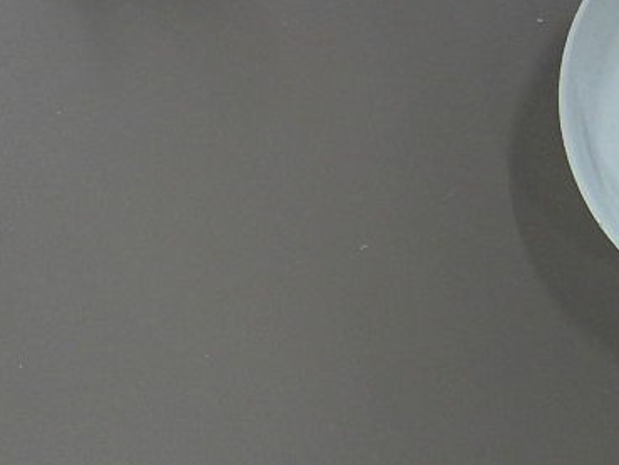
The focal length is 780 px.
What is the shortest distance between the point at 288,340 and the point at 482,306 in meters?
0.094

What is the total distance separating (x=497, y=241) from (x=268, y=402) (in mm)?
134

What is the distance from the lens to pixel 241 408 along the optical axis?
1.234 ft

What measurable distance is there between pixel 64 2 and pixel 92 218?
0.111m

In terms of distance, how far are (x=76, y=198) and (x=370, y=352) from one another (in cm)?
16.3

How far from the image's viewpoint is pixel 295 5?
384mm

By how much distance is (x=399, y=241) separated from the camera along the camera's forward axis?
1.235 feet

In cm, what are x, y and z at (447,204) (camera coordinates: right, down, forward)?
(6.7, -1.3, 37.6)

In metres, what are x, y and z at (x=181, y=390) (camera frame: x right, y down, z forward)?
(-0.061, 0.076, 0.378)

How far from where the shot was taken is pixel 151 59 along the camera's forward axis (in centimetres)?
38.6

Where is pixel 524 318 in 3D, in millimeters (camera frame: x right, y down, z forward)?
(102, 41, 372)

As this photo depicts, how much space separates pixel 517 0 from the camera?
0.380 metres

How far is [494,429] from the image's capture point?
14.58 inches

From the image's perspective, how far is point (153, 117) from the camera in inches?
15.13

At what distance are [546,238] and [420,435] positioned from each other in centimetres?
11.1

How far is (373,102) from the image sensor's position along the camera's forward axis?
1.246ft

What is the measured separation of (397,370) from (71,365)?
0.157 metres

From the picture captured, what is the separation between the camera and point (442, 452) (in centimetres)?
37.1
